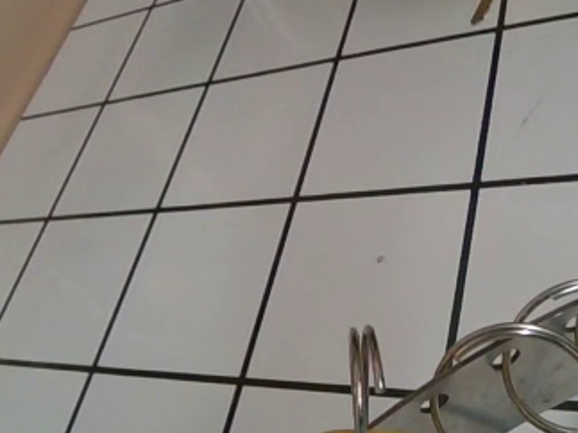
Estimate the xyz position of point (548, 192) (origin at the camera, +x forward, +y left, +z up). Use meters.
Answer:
(0.297, -0.112, 0.010)

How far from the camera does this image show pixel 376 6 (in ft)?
1.411

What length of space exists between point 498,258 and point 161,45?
0.339 metres

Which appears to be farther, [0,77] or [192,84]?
[0,77]

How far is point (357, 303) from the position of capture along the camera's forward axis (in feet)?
1.050

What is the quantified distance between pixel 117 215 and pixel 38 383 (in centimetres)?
10.9

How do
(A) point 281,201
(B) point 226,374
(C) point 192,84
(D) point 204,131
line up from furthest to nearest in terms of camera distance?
(C) point 192,84 → (D) point 204,131 → (A) point 281,201 → (B) point 226,374

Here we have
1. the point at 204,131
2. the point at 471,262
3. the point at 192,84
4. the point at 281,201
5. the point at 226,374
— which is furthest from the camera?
the point at 192,84

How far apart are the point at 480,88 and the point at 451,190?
61 millimetres

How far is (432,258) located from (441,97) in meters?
0.096

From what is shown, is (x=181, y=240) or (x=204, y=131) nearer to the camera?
(x=181, y=240)

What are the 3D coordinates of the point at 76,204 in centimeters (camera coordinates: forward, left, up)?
(48.1, 13.9, 0.8)

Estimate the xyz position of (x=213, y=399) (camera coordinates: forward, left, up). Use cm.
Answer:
(33.4, 3.4, -8.5)

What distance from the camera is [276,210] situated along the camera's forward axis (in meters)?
0.379

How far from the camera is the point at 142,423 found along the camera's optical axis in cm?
34.9

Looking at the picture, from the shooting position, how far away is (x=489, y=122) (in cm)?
33.6

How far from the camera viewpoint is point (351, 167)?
367mm

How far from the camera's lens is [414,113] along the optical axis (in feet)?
1.196

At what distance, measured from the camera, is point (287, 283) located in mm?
348

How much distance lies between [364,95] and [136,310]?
6.75 inches

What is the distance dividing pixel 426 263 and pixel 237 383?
4.09 inches

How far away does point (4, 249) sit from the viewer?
496mm

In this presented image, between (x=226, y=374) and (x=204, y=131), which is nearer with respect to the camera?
(x=226, y=374)
